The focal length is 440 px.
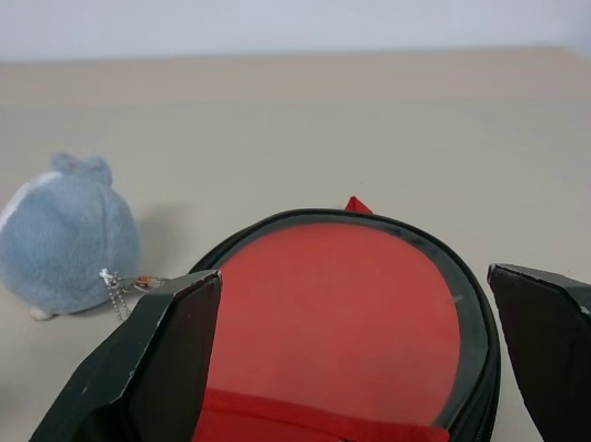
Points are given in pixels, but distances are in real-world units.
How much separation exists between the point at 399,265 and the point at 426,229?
5.6 centimetres

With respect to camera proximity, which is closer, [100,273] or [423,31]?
[100,273]

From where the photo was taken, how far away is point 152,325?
0.229ft

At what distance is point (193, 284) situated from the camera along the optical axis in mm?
87

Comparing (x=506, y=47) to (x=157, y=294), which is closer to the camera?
(x=157, y=294)

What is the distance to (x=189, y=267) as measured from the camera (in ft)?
0.94

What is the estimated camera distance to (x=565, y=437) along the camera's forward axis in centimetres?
7.2

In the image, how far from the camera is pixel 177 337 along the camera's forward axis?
7.5 centimetres

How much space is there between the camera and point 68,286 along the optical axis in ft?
0.77

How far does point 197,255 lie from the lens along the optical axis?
294 mm

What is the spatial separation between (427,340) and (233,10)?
56.3 cm

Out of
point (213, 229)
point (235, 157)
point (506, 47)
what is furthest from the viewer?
point (506, 47)

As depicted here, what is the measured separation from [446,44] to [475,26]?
0.139 ft

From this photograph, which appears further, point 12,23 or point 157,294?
point 12,23

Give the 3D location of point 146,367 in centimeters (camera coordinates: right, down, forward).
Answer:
(-2.2, 2.2, 6.3)

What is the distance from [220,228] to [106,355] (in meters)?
0.25

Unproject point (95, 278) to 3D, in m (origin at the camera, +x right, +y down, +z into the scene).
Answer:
(-0.110, 0.031, 0.238)

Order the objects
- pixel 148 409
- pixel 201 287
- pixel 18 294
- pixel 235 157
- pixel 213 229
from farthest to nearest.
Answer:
1. pixel 235 157
2. pixel 213 229
3. pixel 18 294
4. pixel 201 287
5. pixel 148 409

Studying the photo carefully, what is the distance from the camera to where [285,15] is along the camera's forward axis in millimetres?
618

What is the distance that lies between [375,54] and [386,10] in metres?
0.06

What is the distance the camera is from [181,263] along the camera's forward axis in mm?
288

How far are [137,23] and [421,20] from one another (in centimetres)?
40.7

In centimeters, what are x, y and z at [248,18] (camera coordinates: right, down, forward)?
(-6.6, -28.9, 62.5)
